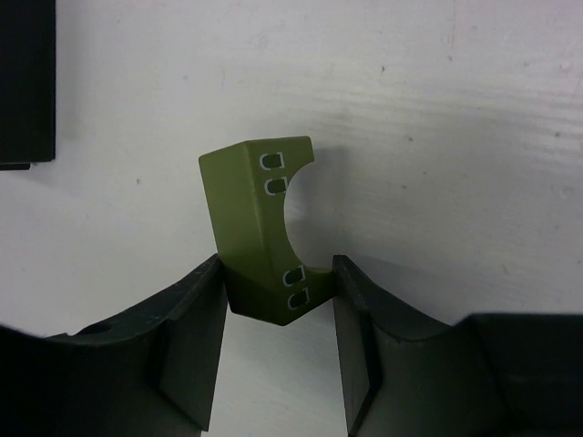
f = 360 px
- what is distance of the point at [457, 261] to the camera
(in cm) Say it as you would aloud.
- thirteen centimetres
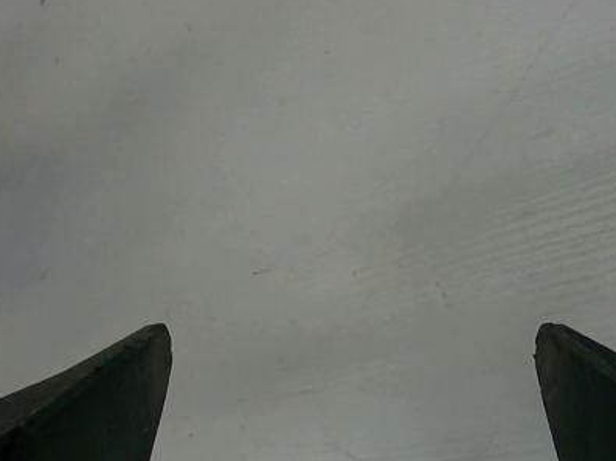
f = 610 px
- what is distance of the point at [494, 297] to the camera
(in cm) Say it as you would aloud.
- twenty-five centimetres
